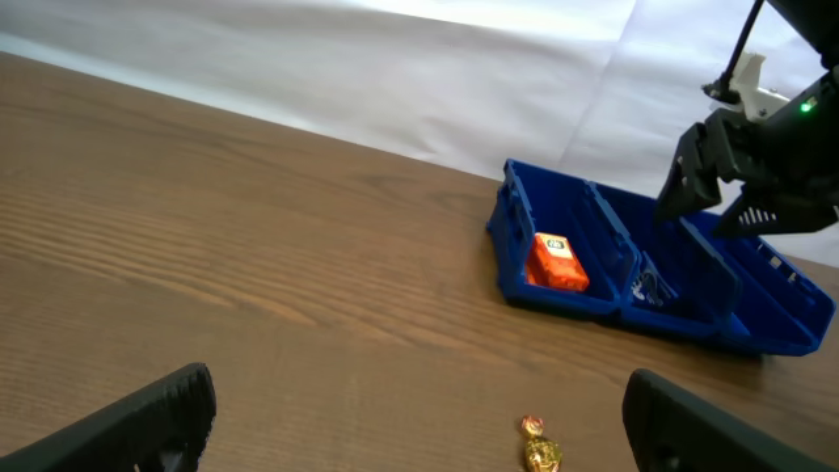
Looking at the image, how far left or right of the fingertips is the blue tray at 691,286 in millimeters? Positive means right. Answer: +259
how far to the orange candy at 555,268 from the fingertips
[millimeters] Answer: 316
how far till the fingertips are even with the blue tray at 691,286
[millimeters] Answer: 298
